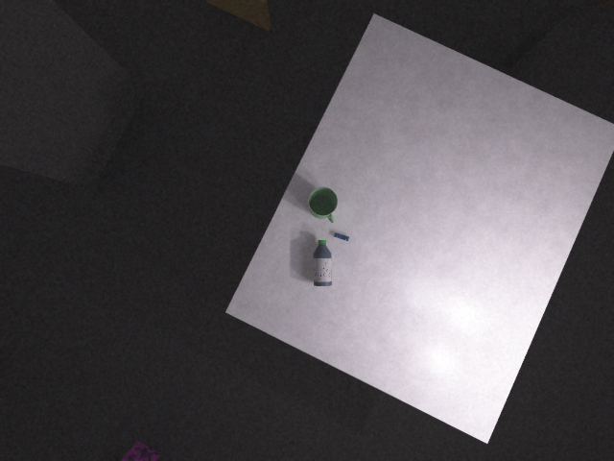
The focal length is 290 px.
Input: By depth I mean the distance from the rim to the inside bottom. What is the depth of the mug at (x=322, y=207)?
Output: 118 millimetres
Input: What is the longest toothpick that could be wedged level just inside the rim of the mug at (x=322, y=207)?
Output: 96 millimetres
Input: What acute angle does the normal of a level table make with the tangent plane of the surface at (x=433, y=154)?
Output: 90 deg
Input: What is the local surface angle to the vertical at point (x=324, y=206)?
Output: 90 deg
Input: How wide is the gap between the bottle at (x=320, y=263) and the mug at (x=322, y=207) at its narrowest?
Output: 66 millimetres
